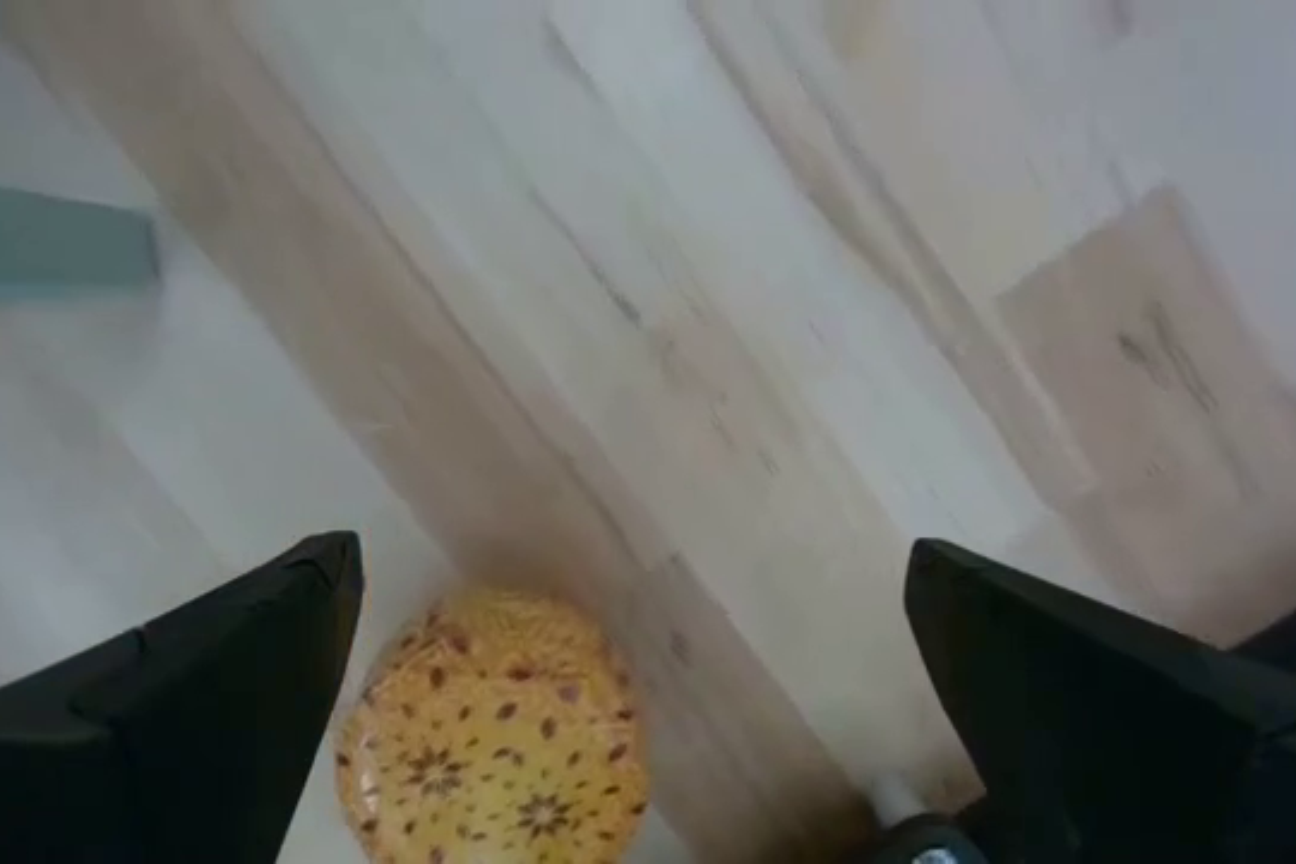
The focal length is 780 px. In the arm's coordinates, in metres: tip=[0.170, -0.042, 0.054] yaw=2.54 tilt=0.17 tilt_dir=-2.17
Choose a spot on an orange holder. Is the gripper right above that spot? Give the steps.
Orange holder: pixel (493, 735)
Where the gripper would land: (609, 456)
Error right in the picture ≈ -0.024 m
Error up in the picture ≈ -0.046 m
Picture right, in the arm's axes = (cos(yaw), sin(yaw)) = (cos(2.54), sin(2.54)) = (-0.824, 0.566)
Picture up, in the arm's axes = (-sin(yaw), cos(yaw)) = (-0.566, -0.824)
Move = error right × picture right + error up × picture up = -0.024 × (-0.824, 0.566) + (-0.046) × (-0.566, -0.824) = (0.046, 0.024) m
New position = tip + move = (0.170, -0.042) + (0.046, 0.024) = (0.216, -0.018) m
Distance to move = √(0.046² + 0.024²) = 0.052 m
Lined up (within 0.02 m)? 0.052 ≥ 0.02, so no
